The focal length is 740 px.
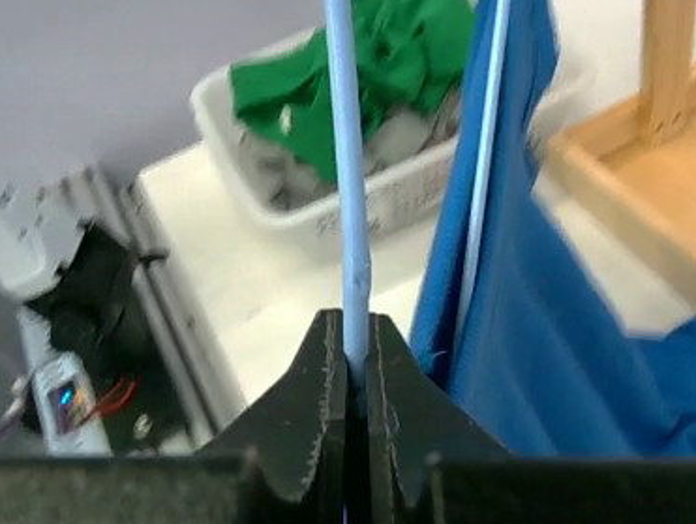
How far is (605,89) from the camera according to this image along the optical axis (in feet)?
2.608

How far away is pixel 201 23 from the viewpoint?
33.19 inches

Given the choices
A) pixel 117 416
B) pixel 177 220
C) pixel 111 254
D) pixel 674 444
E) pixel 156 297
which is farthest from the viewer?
pixel 177 220

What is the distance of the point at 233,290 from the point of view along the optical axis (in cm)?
71.9

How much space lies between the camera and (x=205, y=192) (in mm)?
822

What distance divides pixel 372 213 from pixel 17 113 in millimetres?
434

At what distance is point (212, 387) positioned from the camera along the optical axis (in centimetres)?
66.1

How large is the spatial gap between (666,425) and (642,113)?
0.325 metres

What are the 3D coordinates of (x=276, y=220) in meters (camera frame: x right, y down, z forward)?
(-0.059, -0.035, 0.616)

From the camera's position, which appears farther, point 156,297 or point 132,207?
point 132,207

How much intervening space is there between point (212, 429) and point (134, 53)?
17.63 inches

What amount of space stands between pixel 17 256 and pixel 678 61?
58.0cm

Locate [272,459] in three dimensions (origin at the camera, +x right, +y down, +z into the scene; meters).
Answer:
(-0.008, 0.021, 0.079)

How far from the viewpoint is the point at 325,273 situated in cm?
70.8

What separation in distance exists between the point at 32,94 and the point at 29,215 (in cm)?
32.6

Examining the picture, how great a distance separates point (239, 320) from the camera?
2.272 feet

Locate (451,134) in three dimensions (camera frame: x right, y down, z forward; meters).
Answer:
(0.094, -0.117, 0.666)

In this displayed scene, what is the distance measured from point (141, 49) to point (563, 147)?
1.579 ft

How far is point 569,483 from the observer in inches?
1.32

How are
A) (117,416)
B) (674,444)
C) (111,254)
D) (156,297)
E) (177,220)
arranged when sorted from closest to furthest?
(674,444), (111,254), (117,416), (156,297), (177,220)

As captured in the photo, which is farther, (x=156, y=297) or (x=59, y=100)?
(x=59, y=100)

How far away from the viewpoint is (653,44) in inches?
24.70

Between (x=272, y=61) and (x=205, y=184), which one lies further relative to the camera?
(x=205, y=184)
